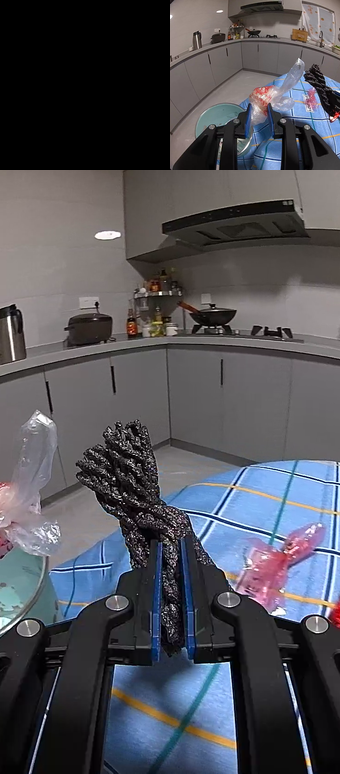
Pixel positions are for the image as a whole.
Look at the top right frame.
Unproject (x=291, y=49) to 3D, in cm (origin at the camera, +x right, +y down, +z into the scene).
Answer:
(63.3, -62.9, 123.9)

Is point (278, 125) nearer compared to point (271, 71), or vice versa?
point (278, 125)

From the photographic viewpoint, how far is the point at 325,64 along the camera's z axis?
40.31 inches

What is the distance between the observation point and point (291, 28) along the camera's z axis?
140.5cm

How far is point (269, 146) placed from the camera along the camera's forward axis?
19.2cm

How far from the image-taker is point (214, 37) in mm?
1235

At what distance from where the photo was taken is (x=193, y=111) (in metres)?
0.937

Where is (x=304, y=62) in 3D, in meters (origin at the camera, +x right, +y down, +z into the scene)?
(0.891, -0.425, 1.229)

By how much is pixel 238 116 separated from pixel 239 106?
0.217 meters

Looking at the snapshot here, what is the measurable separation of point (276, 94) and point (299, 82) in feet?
1.132

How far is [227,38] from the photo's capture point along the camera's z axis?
1.839m

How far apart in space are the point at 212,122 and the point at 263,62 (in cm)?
151.7

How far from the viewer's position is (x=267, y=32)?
1714mm

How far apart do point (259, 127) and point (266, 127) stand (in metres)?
0.085

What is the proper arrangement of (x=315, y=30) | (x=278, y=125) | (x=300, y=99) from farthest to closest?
(x=315, y=30), (x=300, y=99), (x=278, y=125)

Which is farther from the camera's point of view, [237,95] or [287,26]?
[287,26]

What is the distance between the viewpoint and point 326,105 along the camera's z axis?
0.111 meters

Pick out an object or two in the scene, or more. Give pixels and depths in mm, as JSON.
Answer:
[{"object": "pale green round bin", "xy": [206, 117], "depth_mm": 277}]
